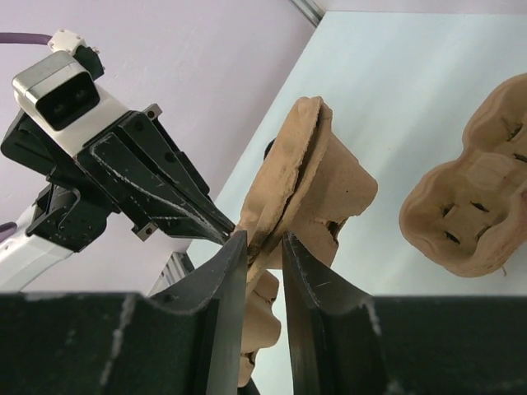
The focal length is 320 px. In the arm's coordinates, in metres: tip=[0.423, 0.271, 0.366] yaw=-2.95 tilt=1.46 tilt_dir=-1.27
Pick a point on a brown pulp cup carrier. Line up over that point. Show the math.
Brown pulp cup carrier: at (464, 216)
Going straight down, the gripper lands at: (273, 239)
Gap right in the image ≈ 0.032 m
Gap up in the image ≈ 0.104 m
Image right, in the arm's axes = (cos(yaw), sin(yaw)) = (cos(-2.95), sin(-2.95)) = (-0.982, -0.190)
Image up, in the arm's axes = (-sin(yaw), cos(yaw)) = (0.190, -0.982)
Move = gap right * image right + gap up * image up = 0.032 * (-0.982, -0.190) + 0.104 * (0.190, -0.982) = (-0.012, -0.108) m
New position = tip + move = (0.423, 0.271) + (-0.012, -0.108) = (0.411, 0.163) m
Distance to move = sqrt((-0.012)^2 + (-0.108)^2) = 0.109 m
Lined up before moving (within 0.02 m)? 0.109 >= 0.02, so no
